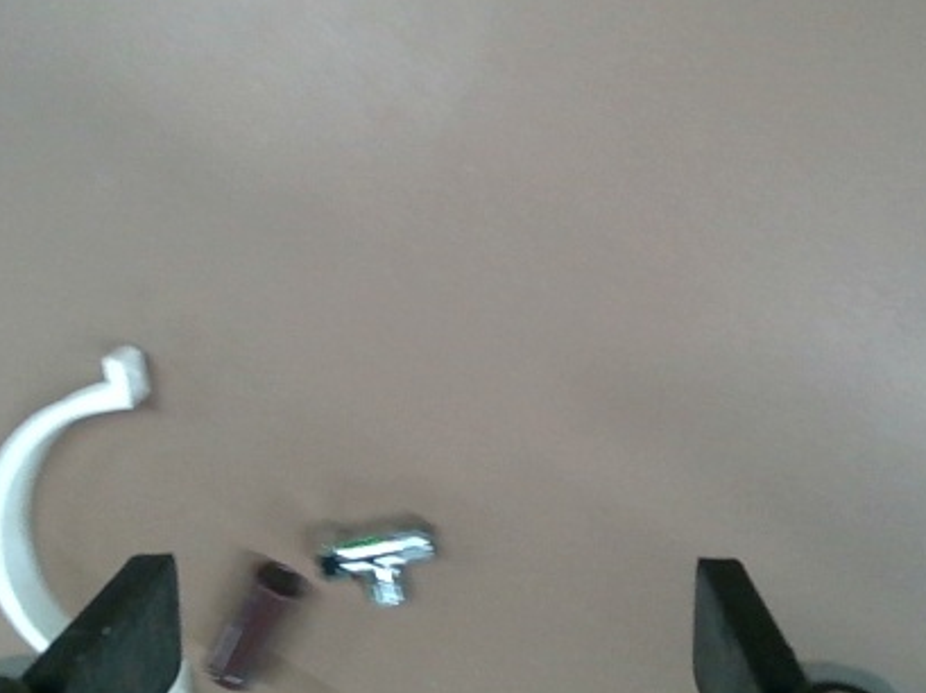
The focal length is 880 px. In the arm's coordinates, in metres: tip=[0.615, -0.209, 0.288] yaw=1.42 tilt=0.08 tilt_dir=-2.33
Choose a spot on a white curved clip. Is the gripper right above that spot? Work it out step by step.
White curved clip: pixel (3, 524)
Spot straight below the gripper: (508, 368)
Offset right in the picture ≈ -0.271 m
Offset up in the picture ≈ -0.081 m
Picture right, in the arm's axes = (cos(yaw), sin(yaw)) = (cos(1.42), sin(1.42)) = (0.150, 0.989)
Picture up, in the arm's axes = (-sin(yaw), cos(yaw)) = (-0.989, 0.150)
Move = offset right × picture right + offset up × picture up = -0.271 × (0.150, 0.989) + (-0.081) × (-0.989, 0.150) = (0.039, -0.280) m
Target = tip + move = (0.615, -0.209) + (0.039, -0.280) = (0.654, -0.489) m
Length of the move = √(0.039² + (-0.280)²) = 0.283 m
Lined up (within 0.02 m)? 0.283 ≥ 0.02, so no
